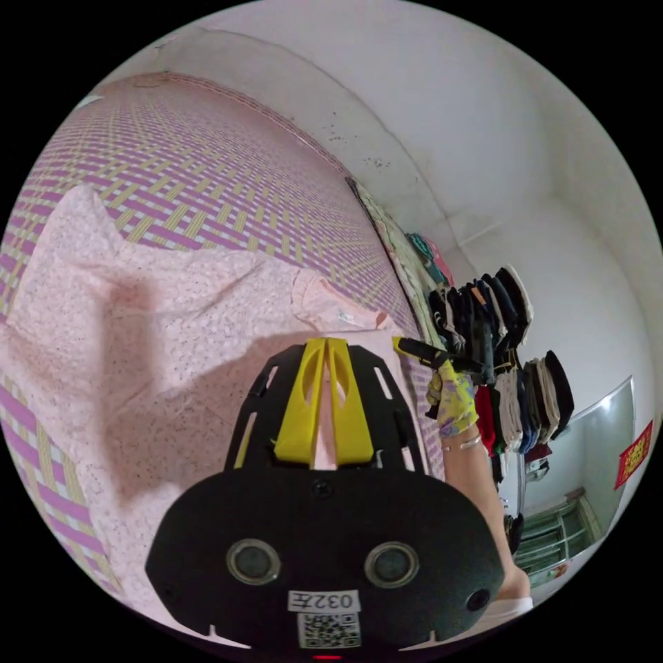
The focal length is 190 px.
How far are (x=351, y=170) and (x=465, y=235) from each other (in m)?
1.231

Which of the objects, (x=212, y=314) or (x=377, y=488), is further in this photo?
(x=212, y=314)

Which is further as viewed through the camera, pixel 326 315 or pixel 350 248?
pixel 350 248

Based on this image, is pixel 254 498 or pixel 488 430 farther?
pixel 488 430

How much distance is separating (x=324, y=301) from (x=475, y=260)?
1919 millimetres

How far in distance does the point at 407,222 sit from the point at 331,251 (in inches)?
57.61

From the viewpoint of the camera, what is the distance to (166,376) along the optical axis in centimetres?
9.8

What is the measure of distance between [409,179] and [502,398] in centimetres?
147.1

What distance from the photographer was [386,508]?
4.0cm

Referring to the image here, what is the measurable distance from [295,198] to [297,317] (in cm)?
31.5

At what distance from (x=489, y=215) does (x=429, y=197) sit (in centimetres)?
67.4

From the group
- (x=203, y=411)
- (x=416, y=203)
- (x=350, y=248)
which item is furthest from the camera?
(x=416, y=203)

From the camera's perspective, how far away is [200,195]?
16.6 centimetres

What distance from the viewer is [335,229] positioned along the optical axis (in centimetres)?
42.6

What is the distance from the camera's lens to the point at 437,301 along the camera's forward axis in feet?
2.182

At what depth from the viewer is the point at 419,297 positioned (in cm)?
65.6

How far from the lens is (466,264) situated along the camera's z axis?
59.52 inches

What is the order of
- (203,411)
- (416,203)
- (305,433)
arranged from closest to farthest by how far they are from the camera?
1. (305,433)
2. (203,411)
3. (416,203)

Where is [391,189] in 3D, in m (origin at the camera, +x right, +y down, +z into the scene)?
(0.417, -1.097, 1.147)

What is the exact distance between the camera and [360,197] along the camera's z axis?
918 mm

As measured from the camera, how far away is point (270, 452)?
61 millimetres

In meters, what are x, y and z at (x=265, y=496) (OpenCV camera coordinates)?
(-0.020, 0.045, 0.042)

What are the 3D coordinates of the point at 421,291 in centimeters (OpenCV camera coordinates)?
(33.7, -18.1, 69.7)
